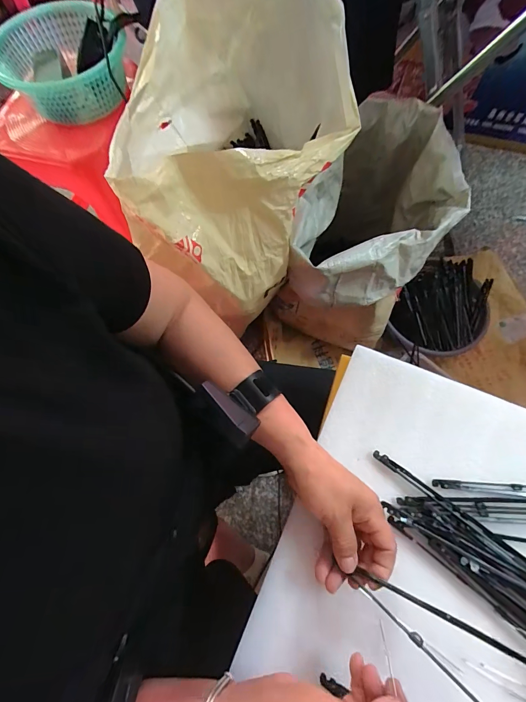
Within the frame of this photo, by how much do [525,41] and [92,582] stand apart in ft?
5.039

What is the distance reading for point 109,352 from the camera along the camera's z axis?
33.8 centimetres

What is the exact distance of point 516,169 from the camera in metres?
1.158

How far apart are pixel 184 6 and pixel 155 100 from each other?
110mm

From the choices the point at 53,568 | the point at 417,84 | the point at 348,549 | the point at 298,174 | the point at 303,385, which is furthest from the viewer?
the point at 417,84

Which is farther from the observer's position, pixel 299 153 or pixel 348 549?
pixel 299 153

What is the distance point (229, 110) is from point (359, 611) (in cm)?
79.3

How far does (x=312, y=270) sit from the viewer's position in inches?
20.12

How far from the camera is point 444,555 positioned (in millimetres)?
318

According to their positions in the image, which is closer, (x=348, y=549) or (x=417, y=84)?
(x=348, y=549)

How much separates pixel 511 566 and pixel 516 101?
137.1 cm

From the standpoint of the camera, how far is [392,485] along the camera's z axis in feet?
1.154

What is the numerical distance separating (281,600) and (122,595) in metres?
0.170

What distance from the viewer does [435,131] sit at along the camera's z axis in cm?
62.4

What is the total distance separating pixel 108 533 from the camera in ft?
1.167

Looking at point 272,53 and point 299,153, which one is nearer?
point 299,153

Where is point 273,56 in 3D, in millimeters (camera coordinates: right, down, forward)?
(17, -492, 555)

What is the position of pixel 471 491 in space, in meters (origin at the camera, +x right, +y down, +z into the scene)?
(0.224, 0.152, 0.347)

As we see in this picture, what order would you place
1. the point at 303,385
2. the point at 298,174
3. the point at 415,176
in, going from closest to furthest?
1. the point at 298,174
2. the point at 303,385
3. the point at 415,176

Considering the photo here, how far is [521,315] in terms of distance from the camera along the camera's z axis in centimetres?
94.9

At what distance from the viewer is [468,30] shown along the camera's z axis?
94.9cm

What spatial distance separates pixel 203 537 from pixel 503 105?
1500 mm

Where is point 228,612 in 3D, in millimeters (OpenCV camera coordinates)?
(-60, 453, 537)
